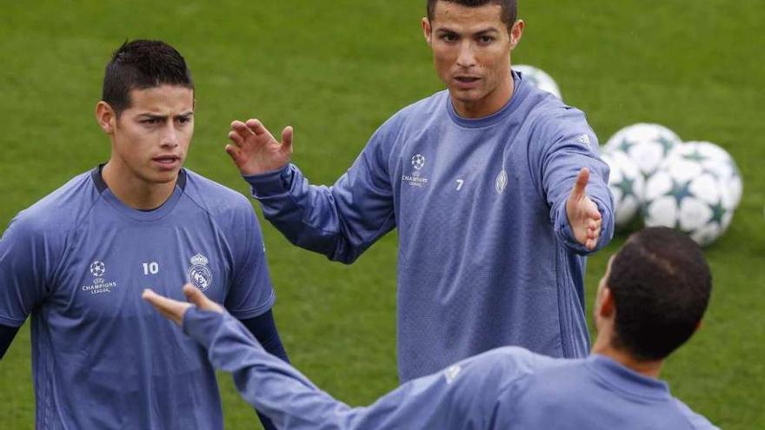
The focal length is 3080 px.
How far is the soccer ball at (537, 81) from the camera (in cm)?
2379.7
